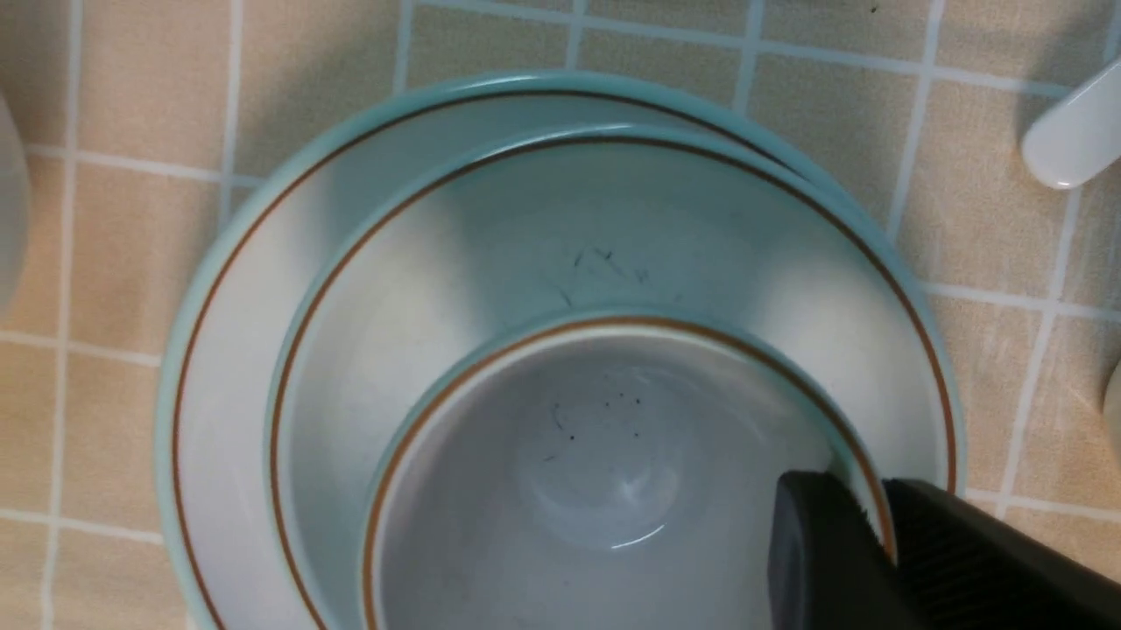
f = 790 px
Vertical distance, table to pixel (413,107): 19 mm.
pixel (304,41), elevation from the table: 0 mm.
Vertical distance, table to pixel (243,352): 15 mm.
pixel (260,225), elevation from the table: 17 mm.
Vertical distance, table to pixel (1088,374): 0 mm.
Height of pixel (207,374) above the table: 15 mm.
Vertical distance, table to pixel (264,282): 16 mm.
